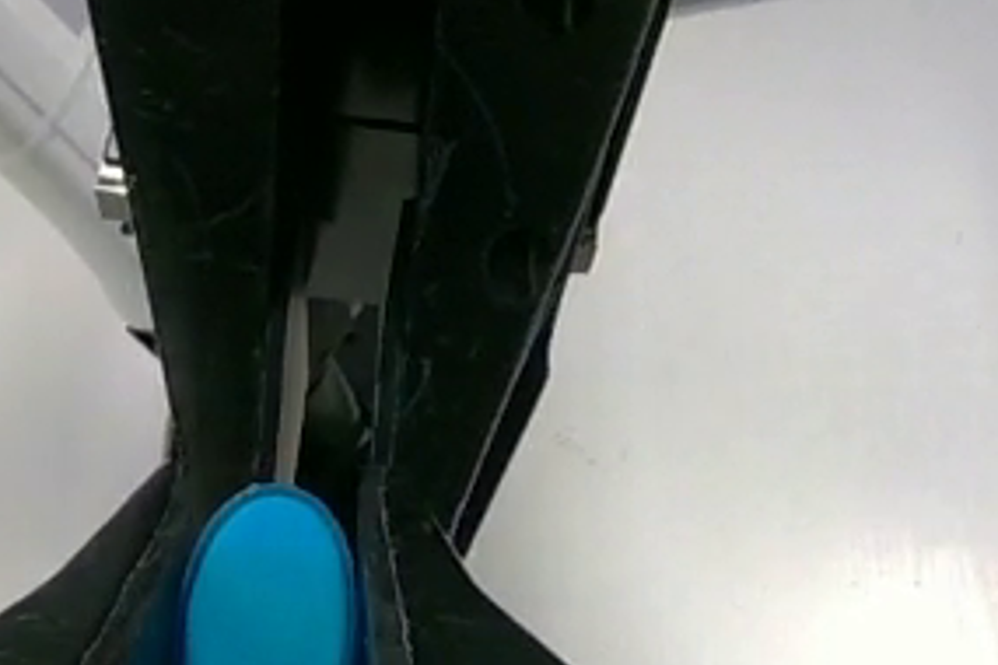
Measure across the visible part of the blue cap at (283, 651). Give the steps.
Actual size ≈ 1.2 cm
Endpoints: (183, 651), (358, 651)
Size in the image = 358 - 183 = 175 px
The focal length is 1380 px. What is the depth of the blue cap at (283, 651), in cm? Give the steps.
Distance from the camera = focal length * actual size / size in the image = 1380 * 1.2 / 175 = 9.5 cm
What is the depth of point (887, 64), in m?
0.696
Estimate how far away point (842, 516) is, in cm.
57.2
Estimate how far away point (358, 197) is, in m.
0.192
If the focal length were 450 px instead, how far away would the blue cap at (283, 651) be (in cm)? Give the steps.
Distance from the camera = focal length * actual size / size in the image = 450 * 1.2 / 175 = 3.1 cm
